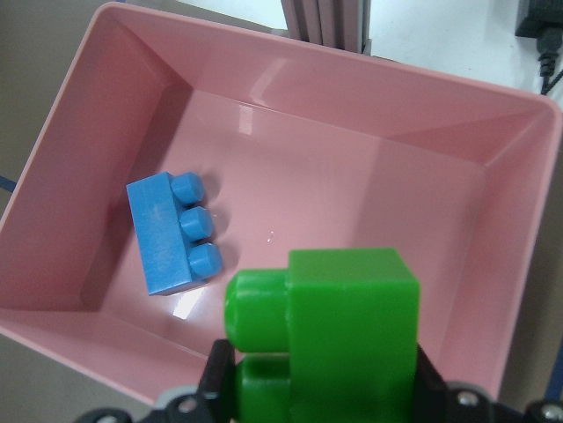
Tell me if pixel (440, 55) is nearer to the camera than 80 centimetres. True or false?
True
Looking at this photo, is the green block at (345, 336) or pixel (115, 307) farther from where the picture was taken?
pixel (115, 307)
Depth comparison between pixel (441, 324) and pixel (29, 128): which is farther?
pixel (29, 128)
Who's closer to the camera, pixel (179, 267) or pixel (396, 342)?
pixel (396, 342)
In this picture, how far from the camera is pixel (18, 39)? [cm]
44.4
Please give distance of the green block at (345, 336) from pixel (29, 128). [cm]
42.7
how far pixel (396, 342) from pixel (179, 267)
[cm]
23.2
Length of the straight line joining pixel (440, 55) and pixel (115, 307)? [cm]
41.6
